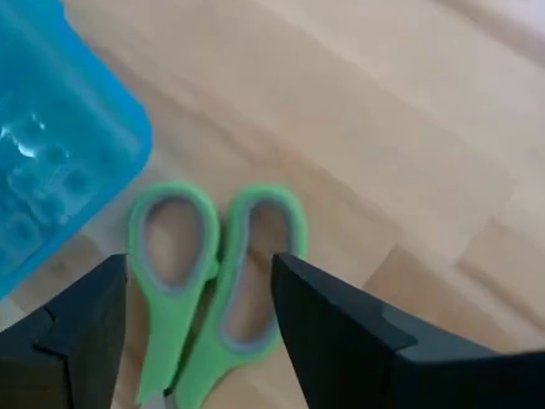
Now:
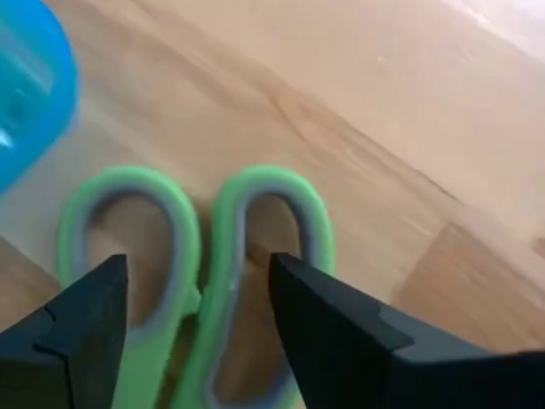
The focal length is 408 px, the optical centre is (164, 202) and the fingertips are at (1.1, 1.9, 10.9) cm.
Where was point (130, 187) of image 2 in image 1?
[175, 194]
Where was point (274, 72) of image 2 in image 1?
[278, 134]
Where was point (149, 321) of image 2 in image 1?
[185, 284]
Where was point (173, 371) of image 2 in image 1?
[199, 315]
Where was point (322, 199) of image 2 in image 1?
[303, 211]
